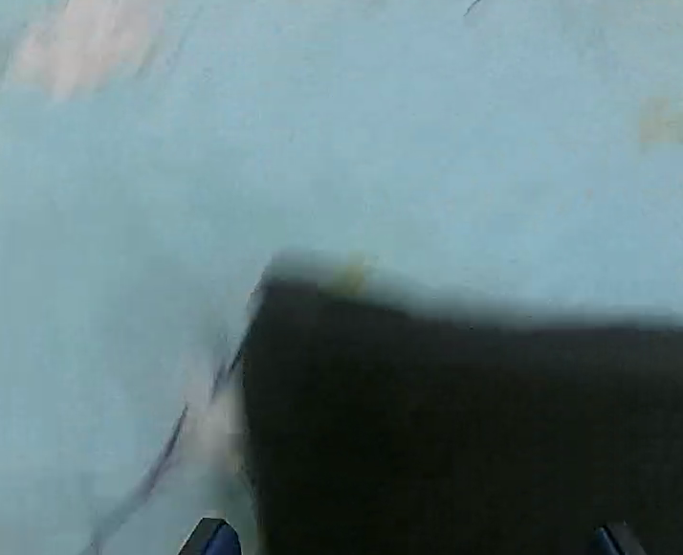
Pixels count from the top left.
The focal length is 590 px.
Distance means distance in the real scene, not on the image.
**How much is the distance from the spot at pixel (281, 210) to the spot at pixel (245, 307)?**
1.5 in.

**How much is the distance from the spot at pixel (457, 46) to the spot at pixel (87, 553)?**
10.2 in.

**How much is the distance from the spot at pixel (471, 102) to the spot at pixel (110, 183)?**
6.3 in.

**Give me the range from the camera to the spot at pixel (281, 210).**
8.1 in.

